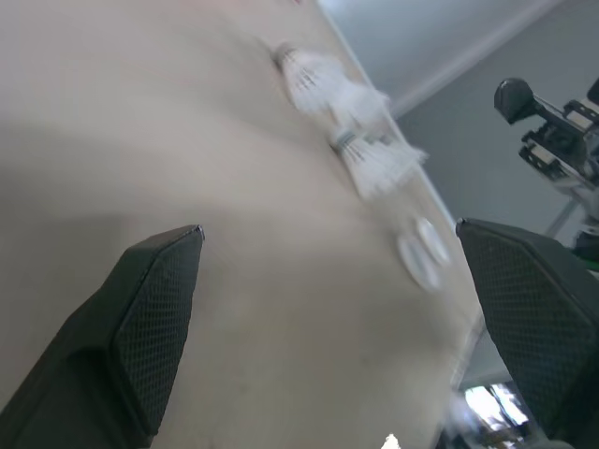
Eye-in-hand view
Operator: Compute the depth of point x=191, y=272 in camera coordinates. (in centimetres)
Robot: 9.4 centimetres.
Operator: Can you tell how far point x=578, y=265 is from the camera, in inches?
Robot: 2.7 inches.
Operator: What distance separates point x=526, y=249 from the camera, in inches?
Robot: 2.9 inches.
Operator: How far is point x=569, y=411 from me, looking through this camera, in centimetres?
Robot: 6.1 centimetres.
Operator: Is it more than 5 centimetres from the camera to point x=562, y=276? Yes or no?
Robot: Yes.
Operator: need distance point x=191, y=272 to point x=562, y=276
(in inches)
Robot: 3.2 inches.
